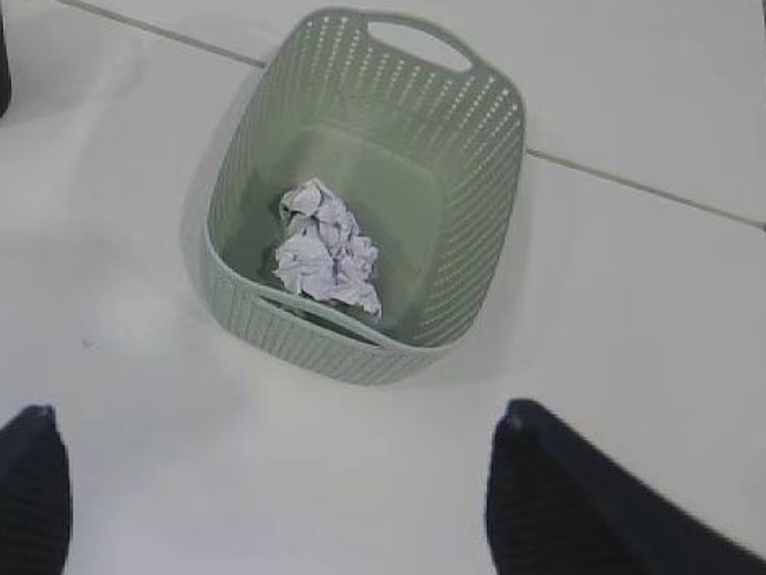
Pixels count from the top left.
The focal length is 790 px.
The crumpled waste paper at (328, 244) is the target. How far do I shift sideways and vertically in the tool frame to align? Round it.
4 centimetres right; 11 centimetres down
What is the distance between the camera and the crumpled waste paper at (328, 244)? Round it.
46 centimetres
